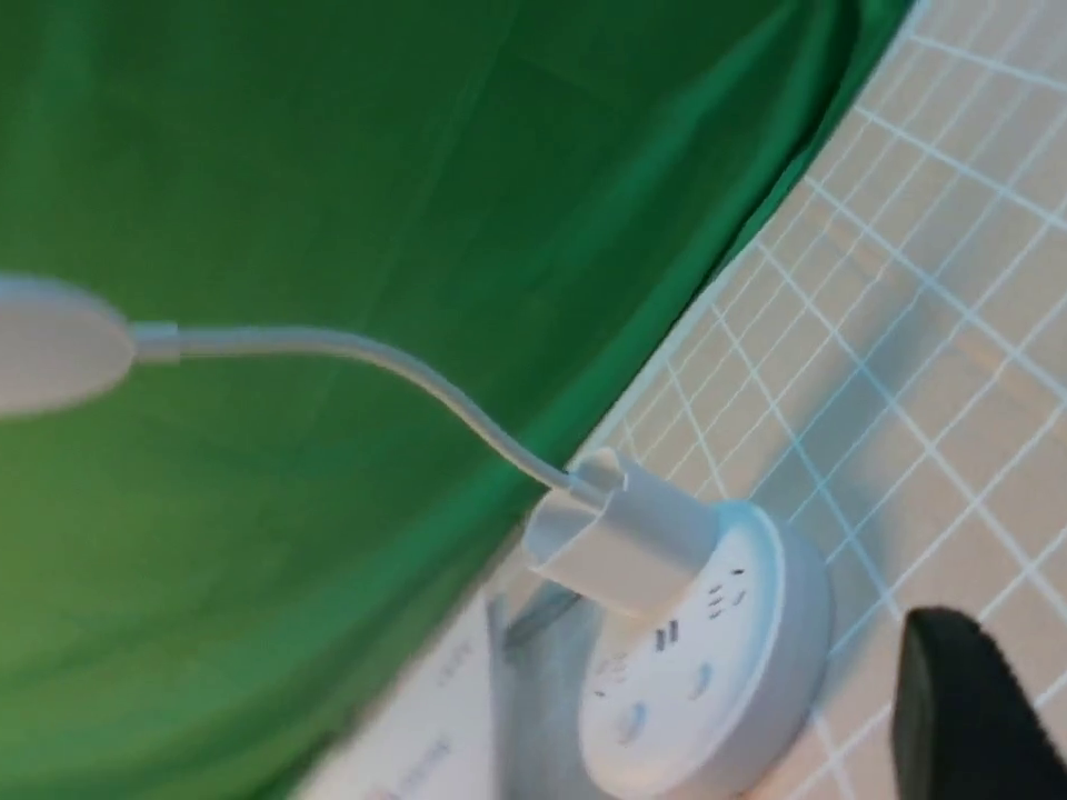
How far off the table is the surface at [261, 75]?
29 cm
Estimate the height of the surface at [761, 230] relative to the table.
0 cm
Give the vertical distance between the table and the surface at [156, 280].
28 cm
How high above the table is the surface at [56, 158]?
36 cm
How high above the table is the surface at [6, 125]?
39 cm
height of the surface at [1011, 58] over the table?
0 cm
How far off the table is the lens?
26 cm
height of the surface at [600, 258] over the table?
7 cm
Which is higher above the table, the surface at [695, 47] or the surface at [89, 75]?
The surface at [89, 75]
